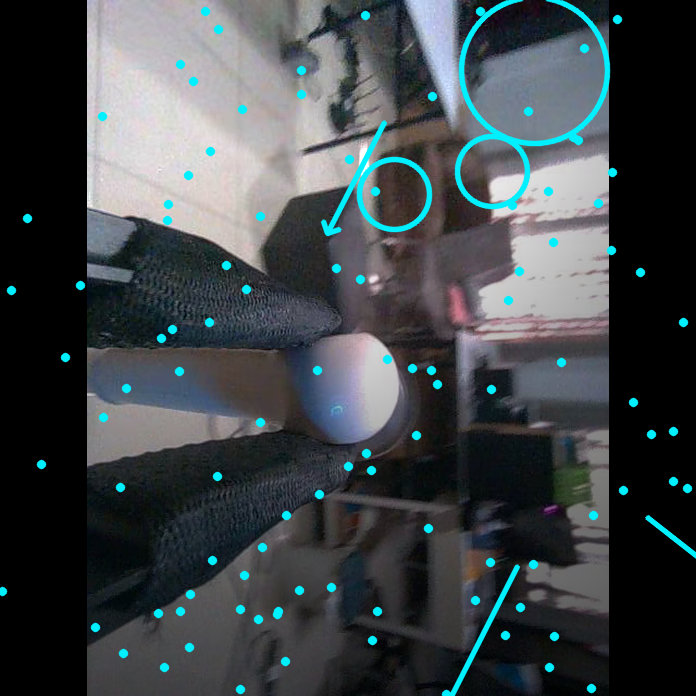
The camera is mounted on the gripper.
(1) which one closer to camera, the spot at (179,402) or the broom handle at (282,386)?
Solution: broom handle at (282,386)
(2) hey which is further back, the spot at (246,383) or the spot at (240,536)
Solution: spot at (246,383)
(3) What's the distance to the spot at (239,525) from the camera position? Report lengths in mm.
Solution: 63
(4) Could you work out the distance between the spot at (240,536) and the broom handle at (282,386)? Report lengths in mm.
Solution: 38
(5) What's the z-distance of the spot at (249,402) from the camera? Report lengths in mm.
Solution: 106
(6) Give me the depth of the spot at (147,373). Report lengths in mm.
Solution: 119
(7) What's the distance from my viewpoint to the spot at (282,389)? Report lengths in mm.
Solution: 96
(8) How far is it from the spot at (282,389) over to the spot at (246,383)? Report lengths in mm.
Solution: 14
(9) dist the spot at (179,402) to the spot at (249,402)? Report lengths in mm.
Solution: 24
